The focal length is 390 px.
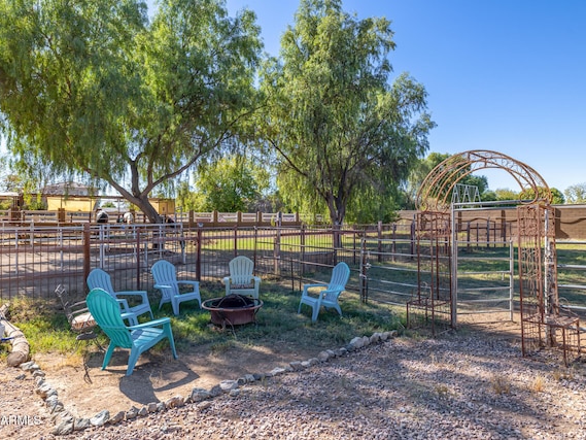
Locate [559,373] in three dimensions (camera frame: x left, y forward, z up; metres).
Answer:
(-2.80, 4.04, -1.61)

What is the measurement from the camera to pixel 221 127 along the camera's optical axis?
46.0ft

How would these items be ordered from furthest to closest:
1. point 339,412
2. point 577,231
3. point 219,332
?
point 577,231
point 219,332
point 339,412

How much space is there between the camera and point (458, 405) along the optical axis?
134 inches

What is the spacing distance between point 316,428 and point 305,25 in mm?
15679

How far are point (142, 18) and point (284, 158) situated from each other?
23.4 ft

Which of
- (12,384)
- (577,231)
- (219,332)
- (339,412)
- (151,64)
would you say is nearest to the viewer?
(339,412)

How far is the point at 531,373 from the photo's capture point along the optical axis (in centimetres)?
412

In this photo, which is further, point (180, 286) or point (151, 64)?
point (151, 64)

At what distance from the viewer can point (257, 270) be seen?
10770 mm

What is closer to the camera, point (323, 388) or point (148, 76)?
point (323, 388)

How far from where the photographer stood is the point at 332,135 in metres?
14.6

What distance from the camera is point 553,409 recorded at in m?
3.35

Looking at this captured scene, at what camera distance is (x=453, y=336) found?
547 cm

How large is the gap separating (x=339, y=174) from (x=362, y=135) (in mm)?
1816

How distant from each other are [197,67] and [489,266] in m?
12.0

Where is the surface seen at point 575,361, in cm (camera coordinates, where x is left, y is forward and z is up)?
(-330, 450, -165)

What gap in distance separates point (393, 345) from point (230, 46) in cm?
1249

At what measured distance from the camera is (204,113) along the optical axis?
1357 cm

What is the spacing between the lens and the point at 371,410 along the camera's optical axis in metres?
3.30

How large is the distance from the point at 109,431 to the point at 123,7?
13269 millimetres

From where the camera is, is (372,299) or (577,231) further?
(577,231)

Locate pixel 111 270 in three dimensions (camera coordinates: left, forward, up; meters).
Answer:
(4.09, 8.83, -1.14)
